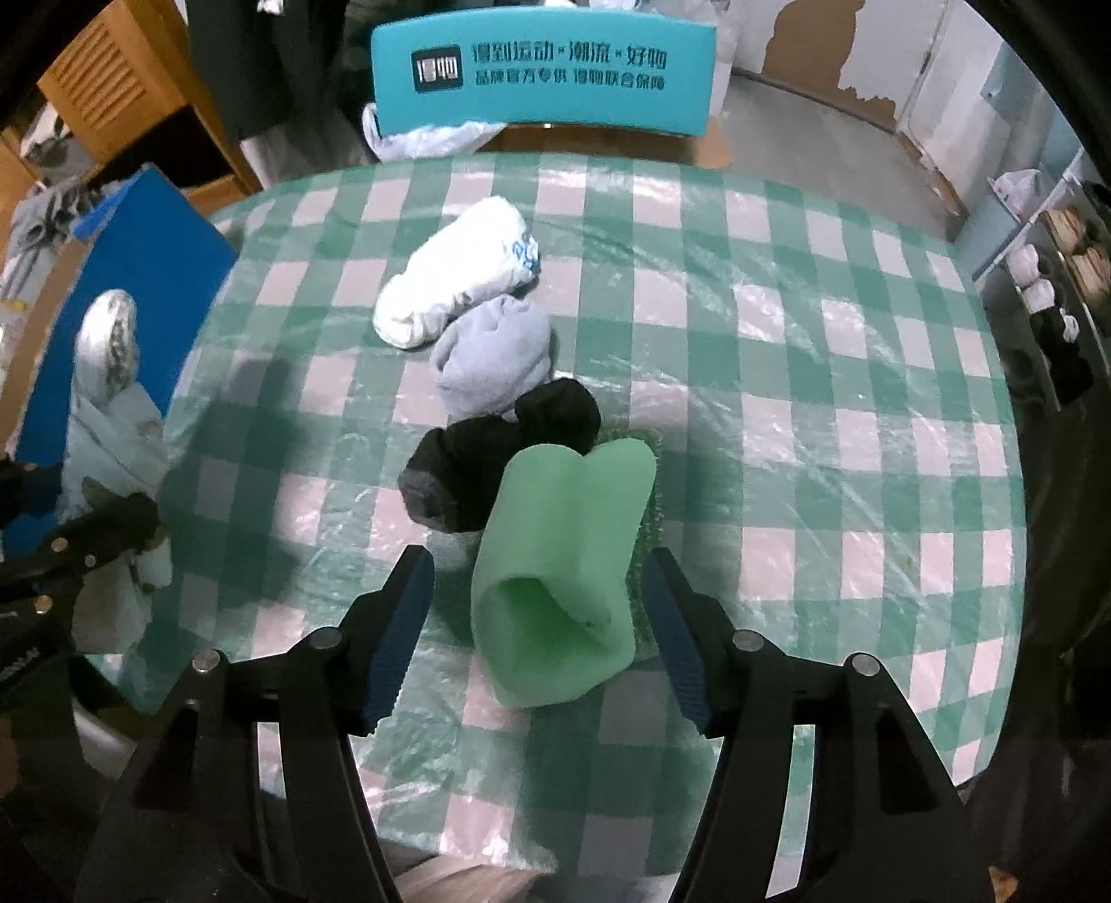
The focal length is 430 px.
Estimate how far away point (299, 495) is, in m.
0.20
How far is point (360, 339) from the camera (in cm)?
22.2
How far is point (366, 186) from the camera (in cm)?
24.5
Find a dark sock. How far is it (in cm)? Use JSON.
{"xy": [449, 481], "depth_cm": 15.7}
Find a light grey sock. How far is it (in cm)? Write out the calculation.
Location: (491, 355)
Edge pixels: (436, 382), (550, 334)
Size in the image = sqrt((550 - 436)^2 + (382 - 334)^2) = 124 px
Real size: about 5.2 cm
Depth = focal length * real size / size in the image = 430 * 5.2 / 124 = 18.0 cm
